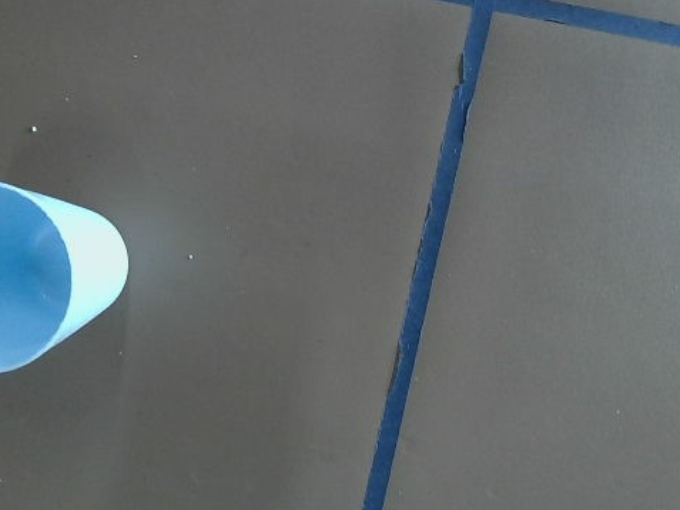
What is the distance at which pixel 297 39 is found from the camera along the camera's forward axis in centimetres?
33.4

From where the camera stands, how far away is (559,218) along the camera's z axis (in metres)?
0.332

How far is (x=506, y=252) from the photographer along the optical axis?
335 millimetres

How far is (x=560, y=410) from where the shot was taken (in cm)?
33.8

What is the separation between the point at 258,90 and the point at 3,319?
165 millimetres

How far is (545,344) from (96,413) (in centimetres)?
23.7

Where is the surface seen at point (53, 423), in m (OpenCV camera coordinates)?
(-0.153, 0.090, 0.354)

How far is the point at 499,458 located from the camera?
34.1 centimetres

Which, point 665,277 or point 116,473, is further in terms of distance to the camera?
point 116,473

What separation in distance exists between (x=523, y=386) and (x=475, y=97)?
14.9 cm

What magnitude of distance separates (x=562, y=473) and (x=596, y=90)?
195 mm

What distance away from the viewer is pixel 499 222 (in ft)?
1.095

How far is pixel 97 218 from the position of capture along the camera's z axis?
1.080 ft

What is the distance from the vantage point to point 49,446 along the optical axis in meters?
0.355

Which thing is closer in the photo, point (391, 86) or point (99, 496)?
point (391, 86)

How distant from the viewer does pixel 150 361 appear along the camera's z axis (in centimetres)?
34.9

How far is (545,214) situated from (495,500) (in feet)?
0.489

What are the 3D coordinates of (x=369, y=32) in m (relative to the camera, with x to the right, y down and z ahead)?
(0.015, -0.113, 0.331)

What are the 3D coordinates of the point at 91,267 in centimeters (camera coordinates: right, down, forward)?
(-10.8, 0.5, 28.7)

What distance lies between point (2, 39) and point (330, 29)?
0.567 feet
